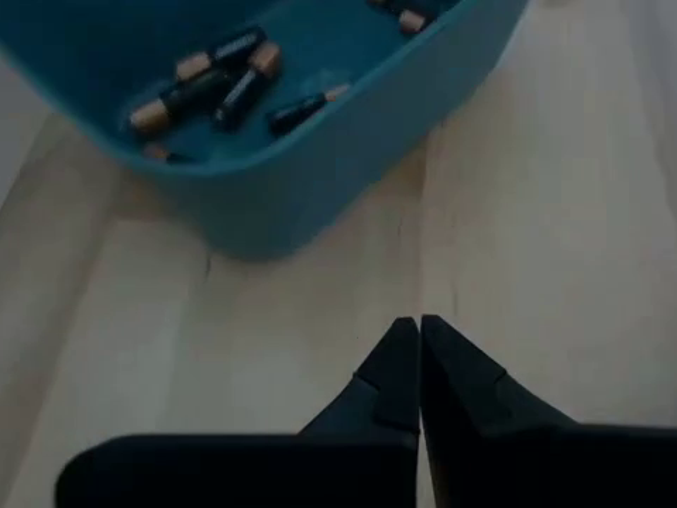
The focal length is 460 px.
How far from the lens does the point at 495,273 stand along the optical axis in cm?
18.5

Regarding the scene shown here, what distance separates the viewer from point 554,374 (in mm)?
165

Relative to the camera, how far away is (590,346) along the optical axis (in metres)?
0.169

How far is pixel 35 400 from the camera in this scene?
17.0 centimetres

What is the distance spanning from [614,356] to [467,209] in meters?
0.082

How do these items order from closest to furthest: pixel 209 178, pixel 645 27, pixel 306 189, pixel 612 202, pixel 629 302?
pixel 209 178 → pixel 306 189 → pixel 629 302 → pixel 612 202 → pixel 645 27

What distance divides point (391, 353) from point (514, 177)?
0.498 feet

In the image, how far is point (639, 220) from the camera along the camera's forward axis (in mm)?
193

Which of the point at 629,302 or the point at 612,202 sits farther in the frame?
the point at 612,202

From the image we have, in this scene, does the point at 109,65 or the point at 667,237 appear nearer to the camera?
the point at 667,237

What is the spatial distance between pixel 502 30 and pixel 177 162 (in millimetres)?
157

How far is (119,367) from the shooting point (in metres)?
0.174

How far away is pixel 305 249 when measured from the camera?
0.636ft

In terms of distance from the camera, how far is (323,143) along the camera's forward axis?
0.141 metres

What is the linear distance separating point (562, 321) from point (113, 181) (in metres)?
0.202

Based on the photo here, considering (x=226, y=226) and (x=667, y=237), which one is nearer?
(x=226, y=226)

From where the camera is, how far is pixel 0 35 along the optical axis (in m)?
0.165

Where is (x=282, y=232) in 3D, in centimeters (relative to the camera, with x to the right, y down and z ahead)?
(-2.0, -0.8, 17.0)

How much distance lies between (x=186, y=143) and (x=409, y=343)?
0.172 meters

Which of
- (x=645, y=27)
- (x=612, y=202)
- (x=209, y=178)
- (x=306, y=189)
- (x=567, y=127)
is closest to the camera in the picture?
(x=209, y=178)

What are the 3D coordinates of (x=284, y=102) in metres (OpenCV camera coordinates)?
(-0.026, -0.075, 0.229)

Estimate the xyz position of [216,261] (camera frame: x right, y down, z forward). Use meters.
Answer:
(-0.050, 0.003, 0.193)

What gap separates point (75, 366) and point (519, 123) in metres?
0.219
